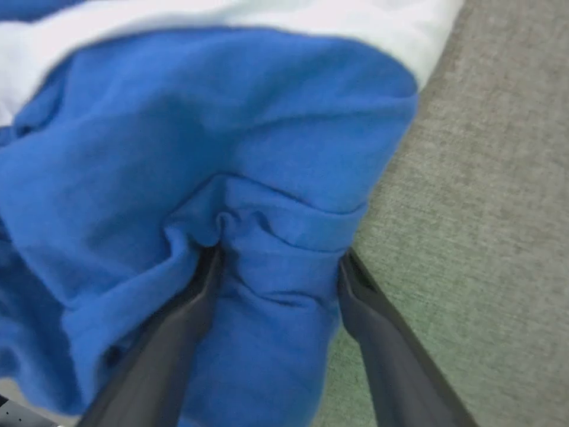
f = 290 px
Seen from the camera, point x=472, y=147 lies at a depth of 9.3 centimetres.
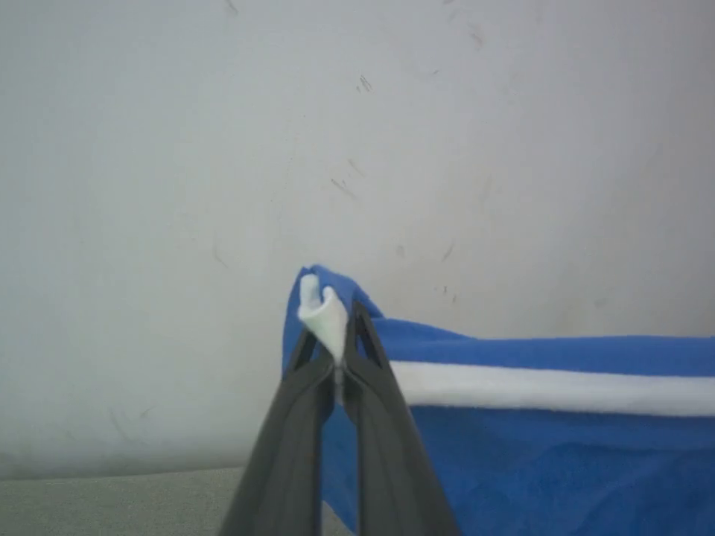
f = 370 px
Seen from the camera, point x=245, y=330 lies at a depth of 43.3 centimetres.
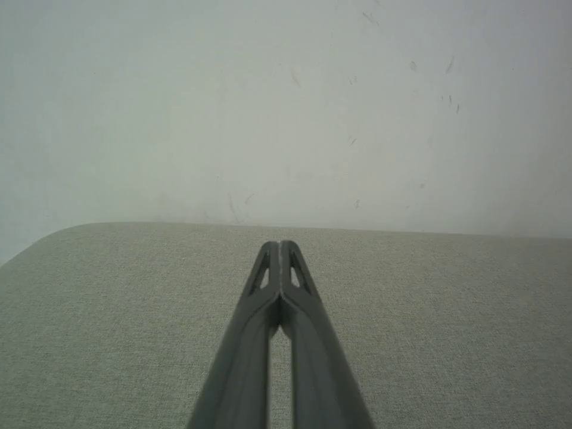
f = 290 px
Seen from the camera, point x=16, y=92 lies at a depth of 52.2 centimetres.
